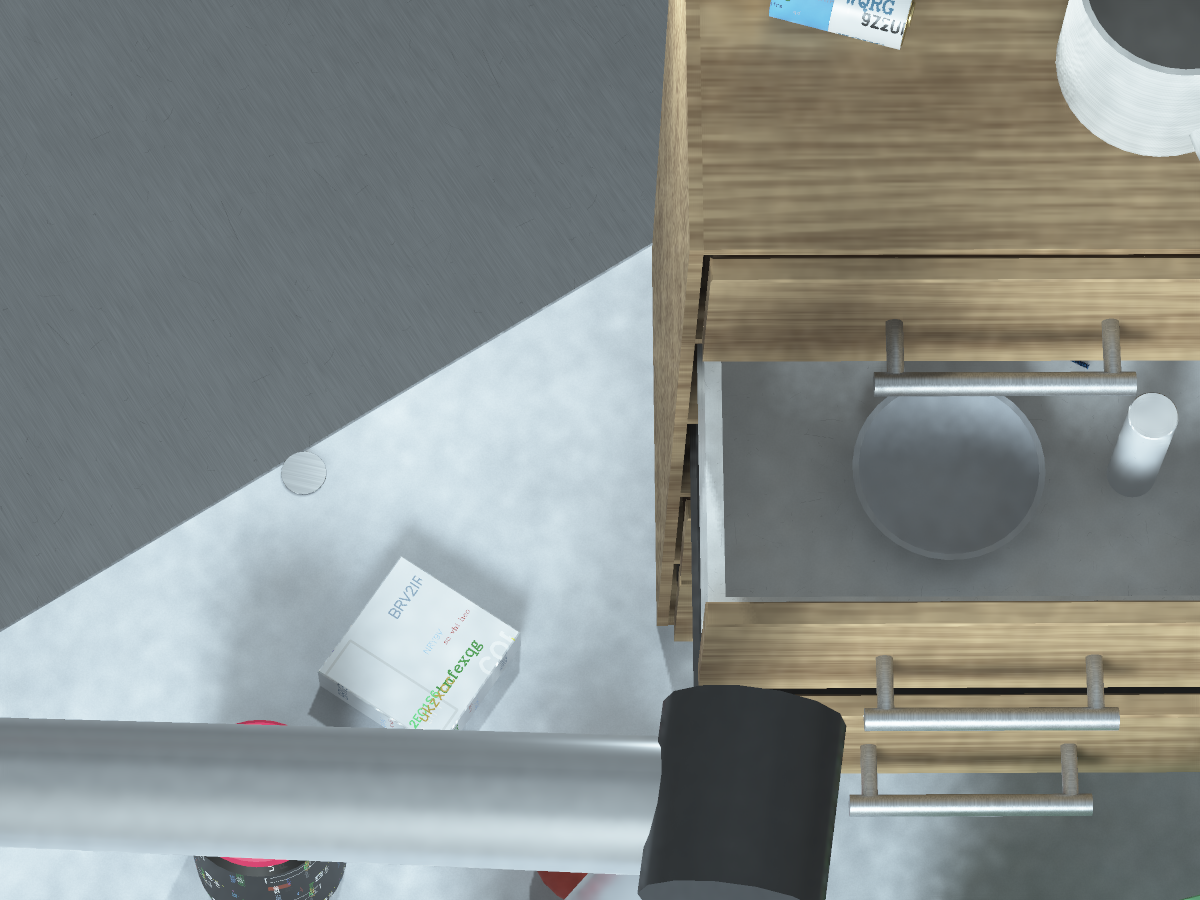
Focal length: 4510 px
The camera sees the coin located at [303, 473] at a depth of 2.54 m.
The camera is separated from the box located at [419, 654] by 2.48 m.
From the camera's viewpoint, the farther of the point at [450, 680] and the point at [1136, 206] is the point at [450, 680].
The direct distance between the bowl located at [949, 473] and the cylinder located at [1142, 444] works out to 0.11 m.
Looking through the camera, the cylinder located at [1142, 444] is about 2.12 m away.
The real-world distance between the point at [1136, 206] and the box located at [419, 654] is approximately 0.63 m.
